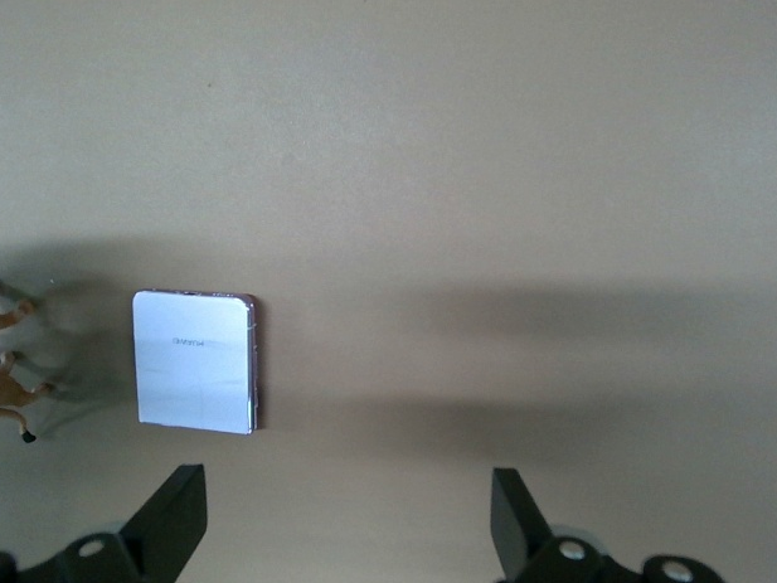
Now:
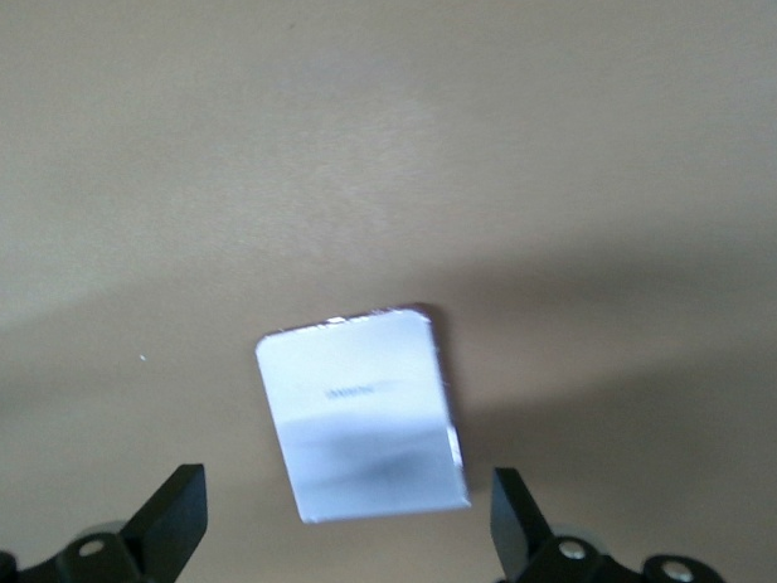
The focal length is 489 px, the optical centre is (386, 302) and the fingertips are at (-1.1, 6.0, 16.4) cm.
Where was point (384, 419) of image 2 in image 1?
[207, 366]
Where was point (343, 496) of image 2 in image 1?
[169, 409]
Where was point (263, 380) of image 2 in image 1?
[133, 320]
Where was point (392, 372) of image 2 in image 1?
[218, 336]
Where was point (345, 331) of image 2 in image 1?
[194, 301]
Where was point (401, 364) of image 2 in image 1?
[225, 332]
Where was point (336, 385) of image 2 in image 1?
[180, 336]
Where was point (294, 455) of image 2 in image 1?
[143, 375]
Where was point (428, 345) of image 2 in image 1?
[246, 326]
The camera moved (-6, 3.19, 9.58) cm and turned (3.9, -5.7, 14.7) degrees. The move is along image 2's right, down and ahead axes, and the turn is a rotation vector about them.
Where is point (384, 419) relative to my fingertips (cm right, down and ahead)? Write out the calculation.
In image 1: (207, 366)
Lens distortion: small
Without the rotation = (207, 366) rotated by (-3.9, 5.7, -14.7) degrees = (284, 434)
Parallax in x = 284 − 384 = -100 px
Pixels from centre = 284 − 386 = -102 px
Depth = (focal length × move right − pixels from centre × move ahead) ÷ parallax = (489 × (-6) − (-102) × 9.58) ÷ (-100) = (-2934 − (-977.16)) ÷ (-100) = -1956.84 ÷ (-100) = 19.6 cm
Right of the camera = (x − centre x) × depth ÷ focal length = (384 − 386) × 19.6 ÷ 489 = -0.1 cm
Down from the camera = (y − centre y) × depth ÷ focal length = (419 − 302) × 19.6 ÷ 489 = 4.7 cm
Offset = (right, down, depth) − fingertips = (-0.1, 4.7, 19.6) − (-1.1, 6.0, 16.4) = (1.0, -1.3, 3.2) cm
Between the fingers? no
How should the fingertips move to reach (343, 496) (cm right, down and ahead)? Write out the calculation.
In image 1: (169, 409)
Lens distortion: small
Without the rotation = (169, 409) rotated by (-3.9, 5.7, -14.7) degrees = (258, 485)
Parallax in x = 258 − 343 = -85 px
Pixels from centre = 258 − 386 = -128 px
Depth = (focal length × move right − pixels from centre × move ahead) ÷ parallax = (489 × (-6) − (-128) × 9.58) ÷ (-85) = (-2934 − (-1226.24)) ÷ (-85) = -1707.76 ÷ (-85) = 20.1 cm
Right of the camera = (x − centre x) × depth ÷ focal length = (343 − 386) × 20.1 ÷ 489 = -1.8 cm
Down from the camera = (y − centre y) × depth ÷ focal length = (496 − 302) × 20.1 ÷ 489 = 8.0 cm
Offset = (right, down, depth) − fingertips = (-1.8, 8.0, 20.1) − (-1.1, 6.0, 16.4) = (-0.7, 2.0, 3.7) cm
Between the fingers? no
